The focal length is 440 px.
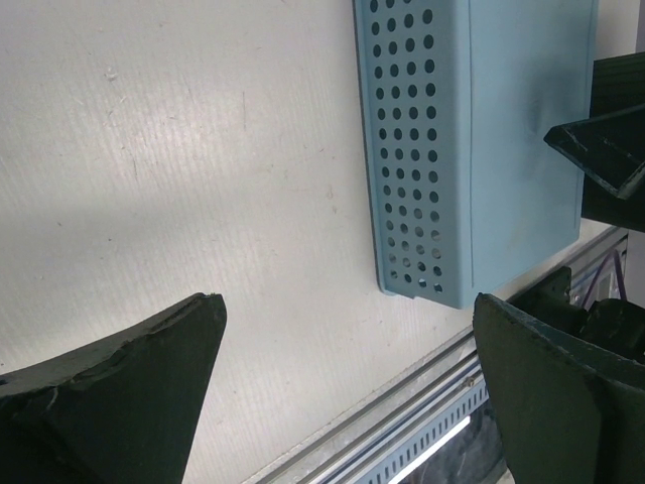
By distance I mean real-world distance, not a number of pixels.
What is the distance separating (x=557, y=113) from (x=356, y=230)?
0.190 meters

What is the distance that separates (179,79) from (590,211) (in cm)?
42.2

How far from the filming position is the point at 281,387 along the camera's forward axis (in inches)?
13.72

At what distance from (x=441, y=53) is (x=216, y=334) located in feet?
0.711

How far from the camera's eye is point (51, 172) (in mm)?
233

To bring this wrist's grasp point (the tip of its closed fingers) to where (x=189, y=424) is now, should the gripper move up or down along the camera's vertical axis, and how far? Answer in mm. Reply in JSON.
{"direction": "down", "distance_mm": 31}

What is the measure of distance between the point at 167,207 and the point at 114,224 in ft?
0.101

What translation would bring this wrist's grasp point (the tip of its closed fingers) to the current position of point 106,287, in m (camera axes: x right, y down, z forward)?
(-0.132, 0.007, 0.111)

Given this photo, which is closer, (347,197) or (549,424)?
(549,424)

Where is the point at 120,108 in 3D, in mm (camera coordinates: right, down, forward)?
(-109, -72, 244)

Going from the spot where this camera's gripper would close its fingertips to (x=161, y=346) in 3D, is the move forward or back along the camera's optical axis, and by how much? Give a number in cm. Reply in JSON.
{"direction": "back", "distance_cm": 4.3}

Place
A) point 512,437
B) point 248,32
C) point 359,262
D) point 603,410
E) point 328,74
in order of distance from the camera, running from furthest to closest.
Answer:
point 359,262
point 328,74
point 248,32
point 512,437
point 603,410

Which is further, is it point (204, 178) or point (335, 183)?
point (335, 183)

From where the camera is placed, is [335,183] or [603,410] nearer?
[603,410]

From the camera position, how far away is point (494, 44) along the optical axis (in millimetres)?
279

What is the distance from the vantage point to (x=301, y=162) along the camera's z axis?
314 mm

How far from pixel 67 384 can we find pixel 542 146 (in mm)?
359

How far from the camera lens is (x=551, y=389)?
8.7 centimetres

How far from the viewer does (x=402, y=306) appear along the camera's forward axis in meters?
0.410

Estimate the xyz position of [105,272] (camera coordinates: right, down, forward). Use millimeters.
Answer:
(-124, 18, 257)

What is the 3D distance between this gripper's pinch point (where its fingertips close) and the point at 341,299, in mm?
217

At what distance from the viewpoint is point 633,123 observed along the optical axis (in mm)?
277

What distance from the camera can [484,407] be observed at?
21.47 inches

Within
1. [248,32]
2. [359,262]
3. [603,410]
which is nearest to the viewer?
[603,410]

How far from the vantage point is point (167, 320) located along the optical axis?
0.379 feet

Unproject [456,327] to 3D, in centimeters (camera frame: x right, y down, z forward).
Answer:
(14.7, 9.3, 47.0)

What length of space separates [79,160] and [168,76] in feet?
0.222
